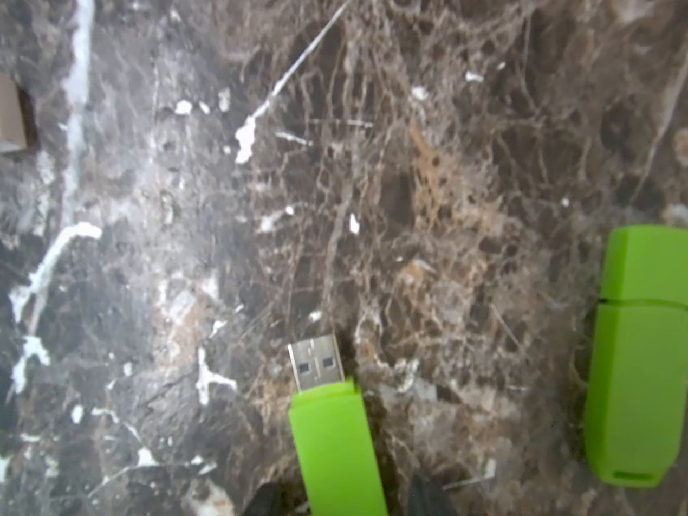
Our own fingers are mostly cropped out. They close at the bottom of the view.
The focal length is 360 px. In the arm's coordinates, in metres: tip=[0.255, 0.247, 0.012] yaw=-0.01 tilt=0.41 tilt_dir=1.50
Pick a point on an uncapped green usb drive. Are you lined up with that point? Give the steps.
Uncapped green usb drive: at (337, 458)
Where the gripper would land: (350, 498)
Offset right in the picture ≈ -0.003 m
Offset up in the picture ≈ 0.013 m
Picture right, in the arm's axes = (cos(yaw), sin(yaw)) = (cos(-0.01), sin(-0.01)) = (1.000, -0.010)
Picture up, in the arm's axes = (-sin(yaw), cos(yaw)) = (0.010, 1.000)
Move = offset right * picture right + offset up * picture up = -0.003 * (1.000, -0.010) + 0.013 * (0.010, 1.000) = (-0.003, 0.013) m
Target = tip + move = (0.255, 0.247) + (-0.003, 0.013) = (0.252, 0.260) m
Distance to move = sqrt((-0.003)^2 + 0.013^2) = 0.013 m
Lined up (within 0.02 m)? 0.013 < 0.02, so yes
